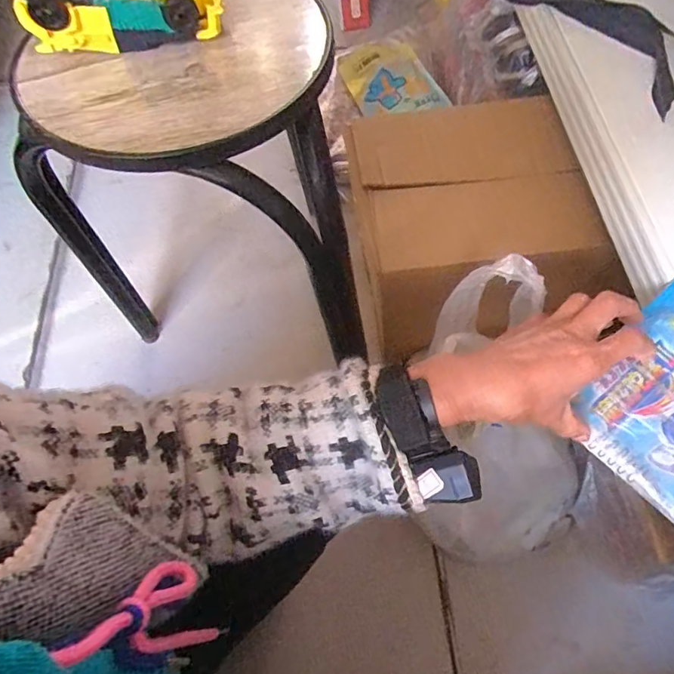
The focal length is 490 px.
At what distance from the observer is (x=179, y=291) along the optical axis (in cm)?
88.5

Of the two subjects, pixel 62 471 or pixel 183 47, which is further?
pixel 183 47

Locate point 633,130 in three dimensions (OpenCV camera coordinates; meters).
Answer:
(0.350, -0.244, 0.563)

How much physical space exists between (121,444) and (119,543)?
0.053 metres

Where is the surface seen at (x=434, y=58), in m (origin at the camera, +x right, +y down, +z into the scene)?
(0.188, -0.530, 0.943)

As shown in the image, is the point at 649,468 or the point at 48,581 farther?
the point at 649,468

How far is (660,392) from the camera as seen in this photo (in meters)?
0.358

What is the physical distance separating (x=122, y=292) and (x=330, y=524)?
20.42 inches

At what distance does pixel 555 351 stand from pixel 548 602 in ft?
1.462

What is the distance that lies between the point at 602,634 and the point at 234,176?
66.3 cm

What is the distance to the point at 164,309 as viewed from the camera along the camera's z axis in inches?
33.88

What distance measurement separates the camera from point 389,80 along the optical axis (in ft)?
2.812

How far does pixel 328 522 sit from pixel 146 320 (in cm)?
55.7

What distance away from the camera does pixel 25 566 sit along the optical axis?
207 millimetres

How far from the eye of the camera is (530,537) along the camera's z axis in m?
0.588

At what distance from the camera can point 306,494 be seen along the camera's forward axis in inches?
12.25

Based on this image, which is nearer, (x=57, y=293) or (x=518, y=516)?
(x=518, y=516)

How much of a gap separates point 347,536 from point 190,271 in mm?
533

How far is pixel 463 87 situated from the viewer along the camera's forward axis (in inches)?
31.80

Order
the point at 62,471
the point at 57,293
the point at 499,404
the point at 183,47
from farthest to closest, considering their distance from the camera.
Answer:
the point at 57,293
the point at 183,47
the point at 499,404
the point at 62,471

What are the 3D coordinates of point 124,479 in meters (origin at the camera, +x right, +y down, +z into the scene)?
(-0.115, 0.078, 0.275)

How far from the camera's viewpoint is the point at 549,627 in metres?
0.585

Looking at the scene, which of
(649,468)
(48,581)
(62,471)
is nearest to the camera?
(48,581)
